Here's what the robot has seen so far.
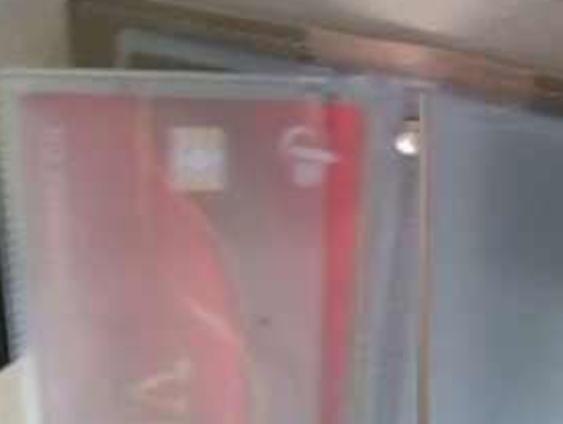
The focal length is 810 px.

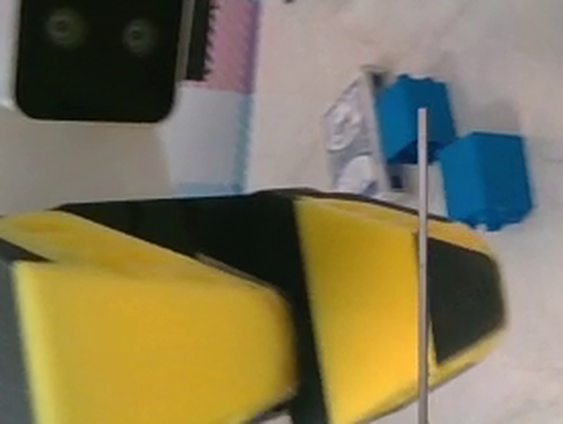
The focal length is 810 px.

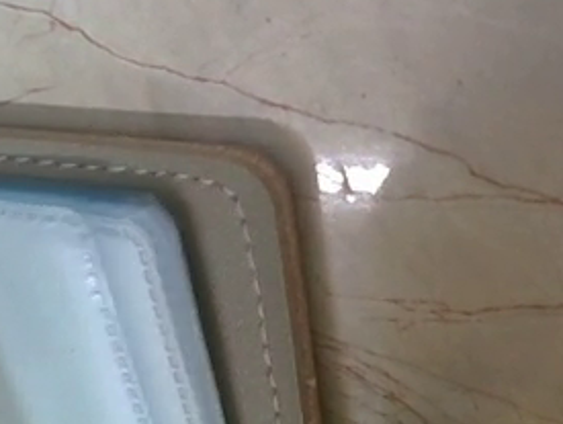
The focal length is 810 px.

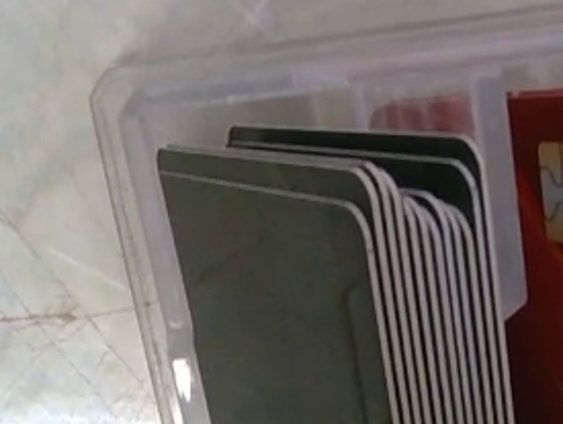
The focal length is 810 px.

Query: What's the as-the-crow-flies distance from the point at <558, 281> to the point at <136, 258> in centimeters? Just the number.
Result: 6.5
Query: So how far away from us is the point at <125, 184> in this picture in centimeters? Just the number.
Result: 12.6
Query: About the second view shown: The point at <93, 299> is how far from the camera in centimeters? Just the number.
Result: 11.9
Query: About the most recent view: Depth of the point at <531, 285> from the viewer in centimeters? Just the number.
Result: 9.7
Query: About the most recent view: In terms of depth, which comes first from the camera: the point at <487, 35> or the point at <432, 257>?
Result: point at <432, 257>
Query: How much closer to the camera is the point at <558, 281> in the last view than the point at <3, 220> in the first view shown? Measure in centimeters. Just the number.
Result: 4.6
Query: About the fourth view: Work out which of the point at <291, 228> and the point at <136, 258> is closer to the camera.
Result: point at <291, 228>
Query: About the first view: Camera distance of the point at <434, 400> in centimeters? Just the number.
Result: 15.1
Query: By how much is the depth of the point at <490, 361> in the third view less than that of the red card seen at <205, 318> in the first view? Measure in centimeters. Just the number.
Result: 6.7
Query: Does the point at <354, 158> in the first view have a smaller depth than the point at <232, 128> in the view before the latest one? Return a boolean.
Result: False
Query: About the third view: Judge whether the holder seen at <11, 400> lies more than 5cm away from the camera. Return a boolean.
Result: True
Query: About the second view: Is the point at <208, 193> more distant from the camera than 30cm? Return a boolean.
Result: True
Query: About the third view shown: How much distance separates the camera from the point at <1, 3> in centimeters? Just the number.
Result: 8.6
